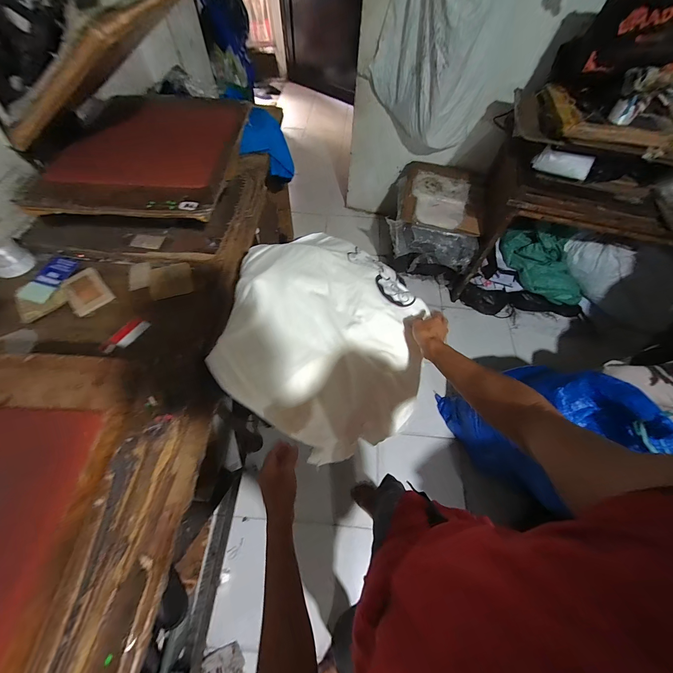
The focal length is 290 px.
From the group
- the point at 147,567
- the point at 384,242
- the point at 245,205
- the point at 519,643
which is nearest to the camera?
the point at 519,643

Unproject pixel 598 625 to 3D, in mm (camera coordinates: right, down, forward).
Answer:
(134, 148, 147)

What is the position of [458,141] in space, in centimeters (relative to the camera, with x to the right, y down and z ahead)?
(74.0, -118.0, 173.3)

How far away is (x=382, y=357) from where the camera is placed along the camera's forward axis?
65.9 cm

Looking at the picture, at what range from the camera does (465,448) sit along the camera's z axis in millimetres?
1397

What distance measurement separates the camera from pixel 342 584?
1.160 meters

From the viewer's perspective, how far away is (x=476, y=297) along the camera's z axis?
1.800 m

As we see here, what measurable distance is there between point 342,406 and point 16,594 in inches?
20.00

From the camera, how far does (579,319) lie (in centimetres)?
174.0

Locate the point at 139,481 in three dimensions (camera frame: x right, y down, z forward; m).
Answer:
(-0.396, 0.291, 0.576)

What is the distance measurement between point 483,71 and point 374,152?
0.726 m

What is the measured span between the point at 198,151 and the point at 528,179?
1306mm

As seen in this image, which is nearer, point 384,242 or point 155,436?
point 155,436

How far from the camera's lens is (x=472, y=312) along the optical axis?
188.7 centimetres

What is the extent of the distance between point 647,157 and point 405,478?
5.300ft

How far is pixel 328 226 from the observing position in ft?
7.810

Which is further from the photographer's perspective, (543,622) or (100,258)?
(100,258)

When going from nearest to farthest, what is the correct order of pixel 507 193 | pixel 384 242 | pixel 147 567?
pixel 147 567 → pixel 507 193 → pixel 384 242

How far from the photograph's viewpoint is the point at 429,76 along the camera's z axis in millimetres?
1433

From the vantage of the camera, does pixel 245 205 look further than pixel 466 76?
No

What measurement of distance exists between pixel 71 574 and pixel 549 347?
2241 mm

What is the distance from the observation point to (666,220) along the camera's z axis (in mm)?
1229

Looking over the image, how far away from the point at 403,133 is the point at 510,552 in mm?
2119
